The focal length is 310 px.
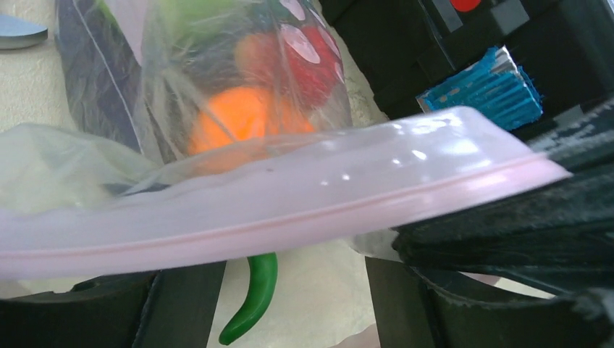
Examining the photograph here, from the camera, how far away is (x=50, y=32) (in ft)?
0.66

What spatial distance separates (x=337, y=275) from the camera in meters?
0.27

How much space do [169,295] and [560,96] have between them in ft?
1.01

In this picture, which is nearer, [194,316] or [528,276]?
[528,276]

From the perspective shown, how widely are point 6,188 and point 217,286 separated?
0.14m

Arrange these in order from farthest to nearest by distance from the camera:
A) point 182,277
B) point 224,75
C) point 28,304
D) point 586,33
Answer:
point 586,33 → point 224,75 → point 182,277 → point 28,304

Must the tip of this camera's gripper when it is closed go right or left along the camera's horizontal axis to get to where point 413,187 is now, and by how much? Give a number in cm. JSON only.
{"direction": "right", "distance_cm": 2.5}

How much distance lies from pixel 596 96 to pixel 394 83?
0.547ft

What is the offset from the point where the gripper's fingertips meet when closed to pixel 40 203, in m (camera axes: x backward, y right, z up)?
(-0.023, -0.143, 0.009)

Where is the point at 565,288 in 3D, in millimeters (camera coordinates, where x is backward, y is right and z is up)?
(-73, 60, -26)

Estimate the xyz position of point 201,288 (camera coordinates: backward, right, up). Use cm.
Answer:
(-11.0, -3.9, -4.0)

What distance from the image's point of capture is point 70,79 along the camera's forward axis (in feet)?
0.63

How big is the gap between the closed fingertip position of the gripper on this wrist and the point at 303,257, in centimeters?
11.7

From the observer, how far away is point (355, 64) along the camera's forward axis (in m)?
0.38

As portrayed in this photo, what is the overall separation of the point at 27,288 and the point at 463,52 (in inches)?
13.31

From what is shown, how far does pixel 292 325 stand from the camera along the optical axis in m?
0.23

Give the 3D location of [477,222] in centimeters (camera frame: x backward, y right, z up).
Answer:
(-6.2, 3.3, -0.9)

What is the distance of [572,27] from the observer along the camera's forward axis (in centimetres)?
23.4

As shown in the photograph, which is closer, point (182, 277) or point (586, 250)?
point (586, 250)

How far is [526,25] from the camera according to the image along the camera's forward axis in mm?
246

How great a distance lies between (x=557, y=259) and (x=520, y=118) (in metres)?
0.23

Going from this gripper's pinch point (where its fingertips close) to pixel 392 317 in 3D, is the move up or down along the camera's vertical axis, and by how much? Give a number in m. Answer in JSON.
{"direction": "down", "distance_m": 0.019}

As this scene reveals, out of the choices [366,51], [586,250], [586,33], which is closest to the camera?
[586,250]

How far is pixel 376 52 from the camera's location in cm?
34.0

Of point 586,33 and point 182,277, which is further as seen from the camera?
point 586,33

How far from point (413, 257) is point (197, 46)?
0.14 metres

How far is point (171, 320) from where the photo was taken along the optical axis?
0.09 m
